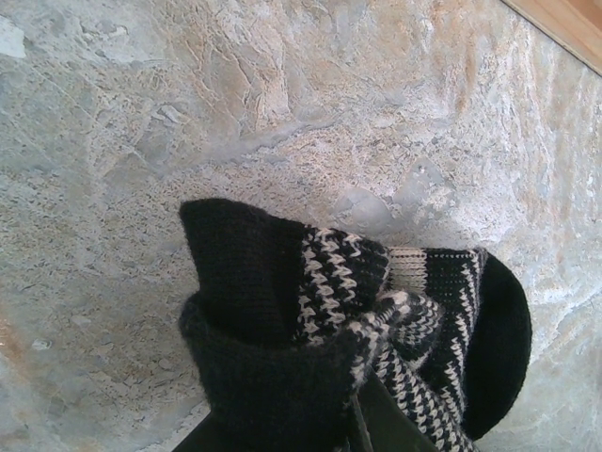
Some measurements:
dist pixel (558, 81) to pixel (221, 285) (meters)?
0.166 m
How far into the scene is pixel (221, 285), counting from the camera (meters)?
0.083 m
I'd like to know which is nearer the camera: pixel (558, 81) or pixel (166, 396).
Pixel (166, 396)
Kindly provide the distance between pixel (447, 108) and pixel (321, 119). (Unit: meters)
0.052 m
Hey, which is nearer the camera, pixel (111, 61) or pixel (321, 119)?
Pixel (111, 61)
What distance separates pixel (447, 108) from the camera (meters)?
0.135 m
